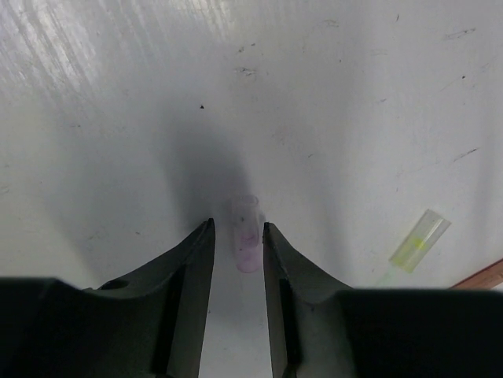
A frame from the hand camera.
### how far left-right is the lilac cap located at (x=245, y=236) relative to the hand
right by 3 millimeters

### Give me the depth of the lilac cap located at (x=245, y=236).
around 160 millimeters

